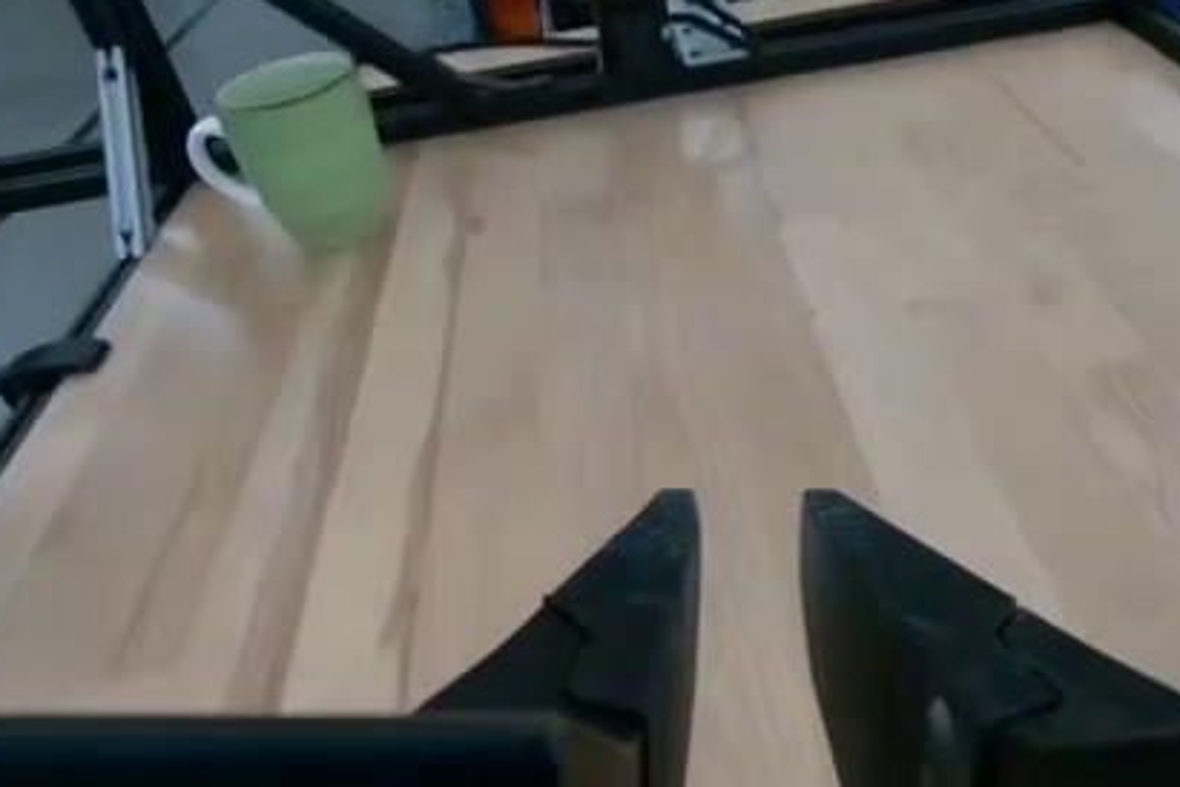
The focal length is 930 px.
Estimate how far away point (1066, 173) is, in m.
0.539
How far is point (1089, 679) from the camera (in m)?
0.063
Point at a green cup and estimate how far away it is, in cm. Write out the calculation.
Location: (294, 116)
Endpoints: (259, 69), (319, 252)
Size in the image = √((319 − 259)² + (252 − 69)²) = 193 px
Physical size ≈ 11.3 cm
Distance = focal length × physical size / size in the image = 930 × 11.3 / 193 = 54.5 cm
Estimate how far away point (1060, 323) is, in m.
0.437
